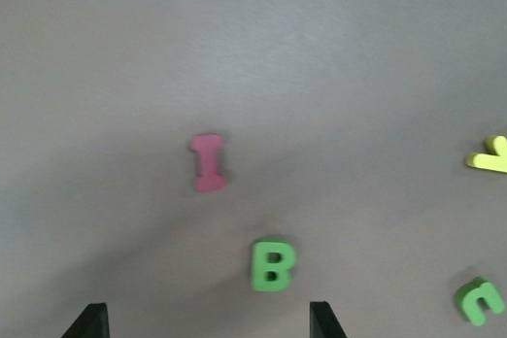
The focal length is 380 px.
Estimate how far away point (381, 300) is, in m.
0.238
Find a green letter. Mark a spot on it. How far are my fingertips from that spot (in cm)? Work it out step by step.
Where the fingertips would meet: at (209, 309), depth ≈ 16.4 cm
Green letter: at (274, 257), depth ≈ 23.0 cm
Forward = object depth - fingertip depth = 23.0 - 16.4 = 6.6 cm
Right of the fingertips ≈ 3.5 cm
Down from the fingertips ≈ -0.8 cm
Straight-line distance = √(forward² + right² + down²) = √(6.6² + 3.5² + (-0.8)²) = 7.5 cm
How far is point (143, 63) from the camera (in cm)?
20.9
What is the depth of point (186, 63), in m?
0.211
